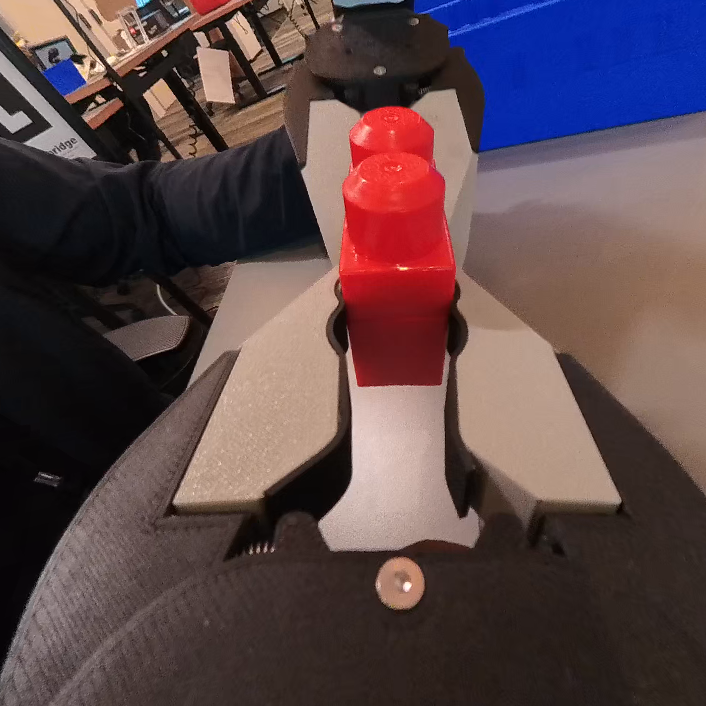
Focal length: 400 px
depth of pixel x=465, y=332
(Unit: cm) Roughly 10 cm.
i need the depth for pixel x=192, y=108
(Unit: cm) Roughly 264 cm.
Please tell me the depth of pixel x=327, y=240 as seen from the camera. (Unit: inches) Roughly 7 in.
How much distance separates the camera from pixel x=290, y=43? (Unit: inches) Roughly 178 in.
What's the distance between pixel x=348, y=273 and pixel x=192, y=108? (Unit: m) Roughly 3.19 m.
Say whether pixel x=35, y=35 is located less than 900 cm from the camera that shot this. Yes.
